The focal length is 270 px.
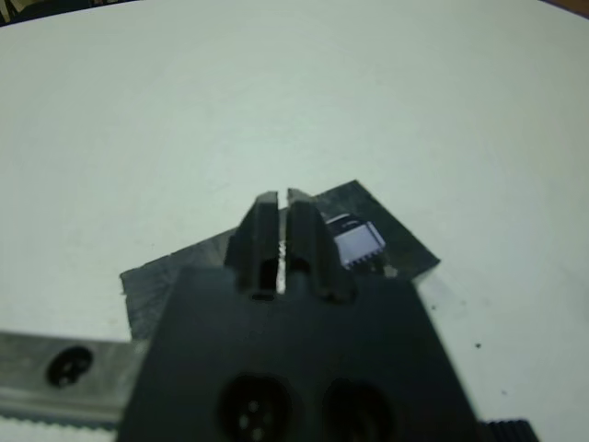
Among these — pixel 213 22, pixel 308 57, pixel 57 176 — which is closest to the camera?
pixel 57 176

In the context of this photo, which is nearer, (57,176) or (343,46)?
(57,176)

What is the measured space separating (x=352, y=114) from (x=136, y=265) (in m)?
0.18

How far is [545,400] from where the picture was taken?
9.5 centimetres

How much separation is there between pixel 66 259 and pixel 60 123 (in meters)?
0.13

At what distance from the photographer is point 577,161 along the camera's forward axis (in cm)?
18.1

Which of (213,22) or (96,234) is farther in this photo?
(213,22)

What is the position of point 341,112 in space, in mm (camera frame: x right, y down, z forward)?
(50, -86, 214)

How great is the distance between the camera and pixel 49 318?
0.373 feet

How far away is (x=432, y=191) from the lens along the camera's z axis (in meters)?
0.16

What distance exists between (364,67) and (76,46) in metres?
0.32

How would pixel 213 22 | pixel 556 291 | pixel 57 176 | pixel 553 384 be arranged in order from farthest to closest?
pixel 213 22, pixel 57 176, pixel 556 291, pixel 553 384

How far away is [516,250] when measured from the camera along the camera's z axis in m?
0.14

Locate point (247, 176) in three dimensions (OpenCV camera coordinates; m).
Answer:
(-0.019, -0.029, 0.168)

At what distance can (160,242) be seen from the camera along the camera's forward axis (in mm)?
138

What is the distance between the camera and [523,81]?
0.25 metres

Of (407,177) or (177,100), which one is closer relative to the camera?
(407,177)

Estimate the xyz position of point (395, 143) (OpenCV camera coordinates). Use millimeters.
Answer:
(82, -55, 190)

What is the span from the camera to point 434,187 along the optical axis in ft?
0.54

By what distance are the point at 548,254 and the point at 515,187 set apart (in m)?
0.05

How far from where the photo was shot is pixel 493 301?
0.12 m

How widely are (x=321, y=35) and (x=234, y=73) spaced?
137 mm

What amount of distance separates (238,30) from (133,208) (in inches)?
11.28
